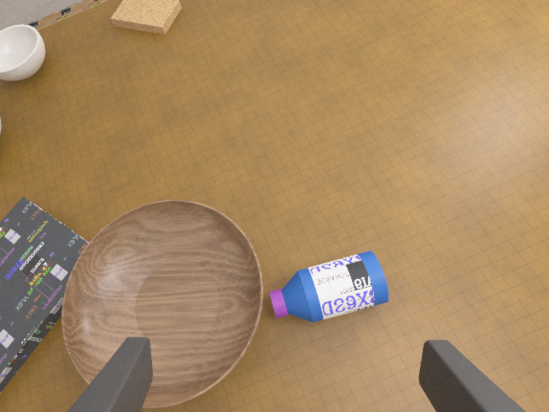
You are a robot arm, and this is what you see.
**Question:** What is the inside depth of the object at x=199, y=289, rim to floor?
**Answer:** 0.05 meters

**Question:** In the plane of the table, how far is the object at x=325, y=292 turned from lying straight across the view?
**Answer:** 15 deg

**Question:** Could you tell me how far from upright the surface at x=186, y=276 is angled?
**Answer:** 90 deg

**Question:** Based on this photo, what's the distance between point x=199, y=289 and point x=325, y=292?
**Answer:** 0.16 meters

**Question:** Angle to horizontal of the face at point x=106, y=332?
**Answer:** 29 deg

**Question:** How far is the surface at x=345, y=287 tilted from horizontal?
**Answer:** 16 deg

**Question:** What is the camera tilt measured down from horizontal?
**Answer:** 63 deg

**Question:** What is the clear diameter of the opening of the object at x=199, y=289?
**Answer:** 0.22 meters

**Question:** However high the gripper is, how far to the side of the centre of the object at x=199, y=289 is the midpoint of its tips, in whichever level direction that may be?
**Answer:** 0.17 meters

